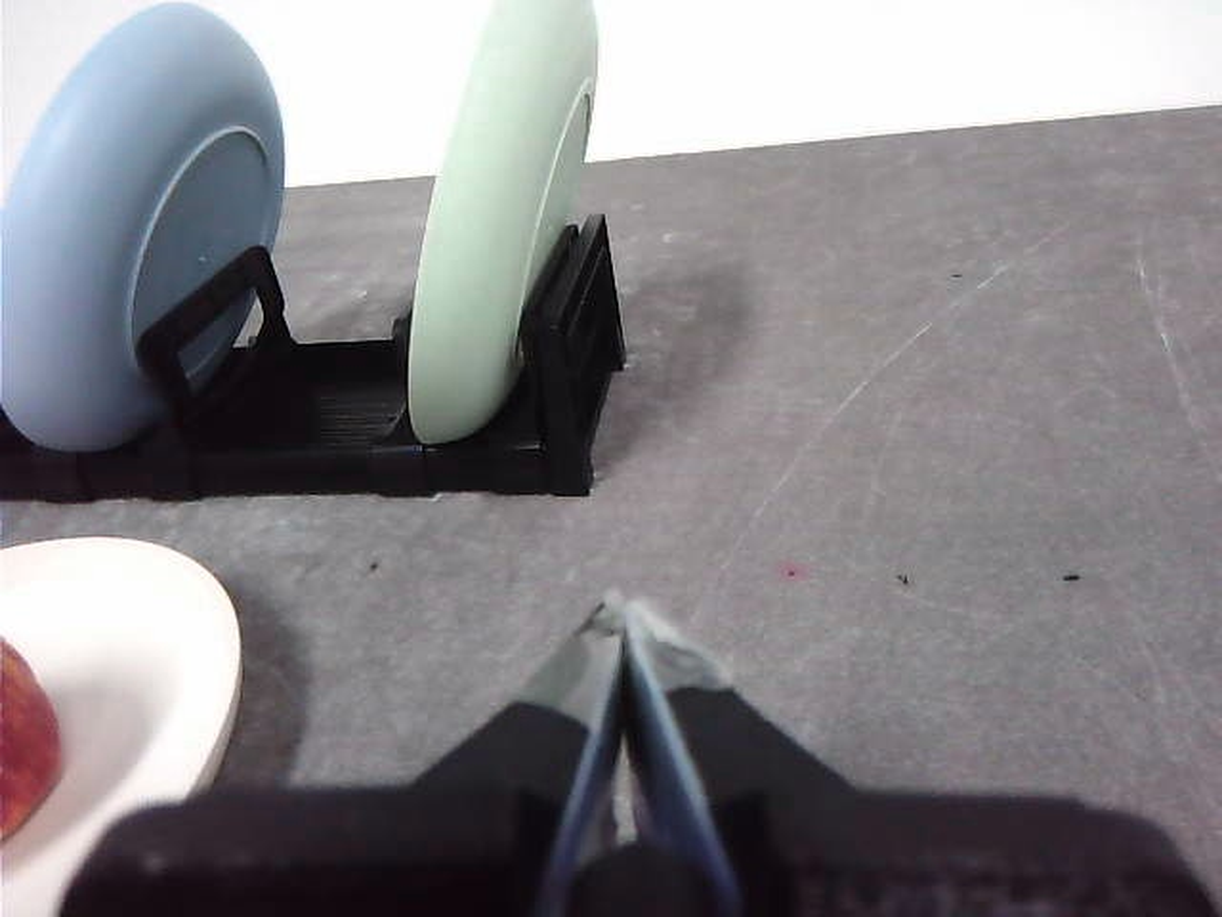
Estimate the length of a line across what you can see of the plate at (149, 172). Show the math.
Actual span ~ 18.0 cm
Opposite edges: (7, 413), (246, 42)
Span in pixels = sqrt((246 - 7)**2 + (413 - 42)**2) = 441 px
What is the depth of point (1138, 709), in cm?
24.0
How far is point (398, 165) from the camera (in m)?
0.785
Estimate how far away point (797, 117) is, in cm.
70.9
